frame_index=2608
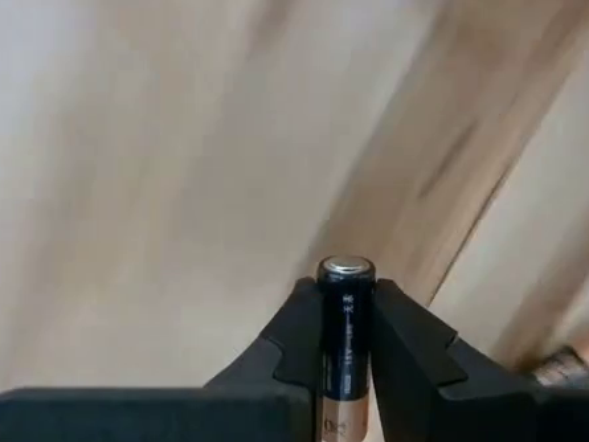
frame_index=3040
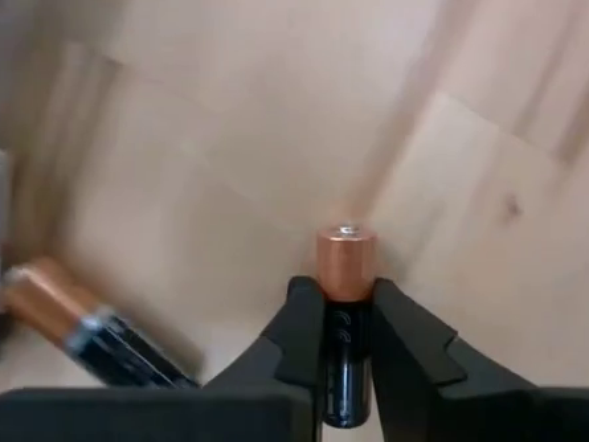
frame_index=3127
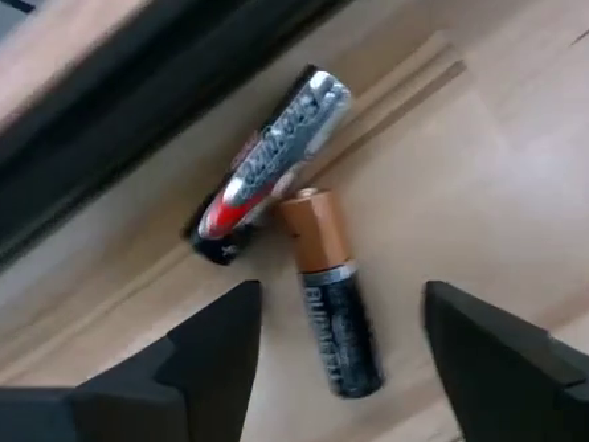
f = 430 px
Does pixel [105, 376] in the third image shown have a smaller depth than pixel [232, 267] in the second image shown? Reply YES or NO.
YES.
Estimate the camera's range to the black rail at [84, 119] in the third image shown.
97 mm.
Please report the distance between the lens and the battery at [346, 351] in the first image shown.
94 mm.
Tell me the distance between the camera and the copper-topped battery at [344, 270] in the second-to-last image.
92 mm.
